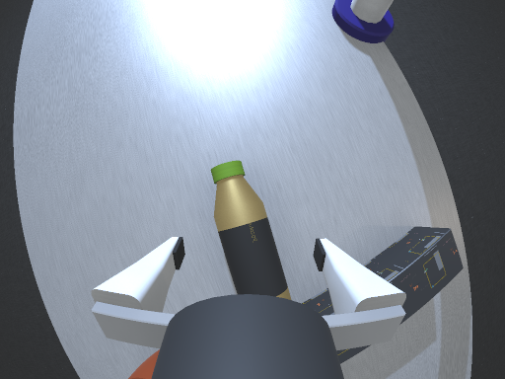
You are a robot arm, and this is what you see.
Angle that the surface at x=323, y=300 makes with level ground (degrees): 90°
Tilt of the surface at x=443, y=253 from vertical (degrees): 90°
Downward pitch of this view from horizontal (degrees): 85°
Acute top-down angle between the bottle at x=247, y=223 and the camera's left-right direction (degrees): 74°
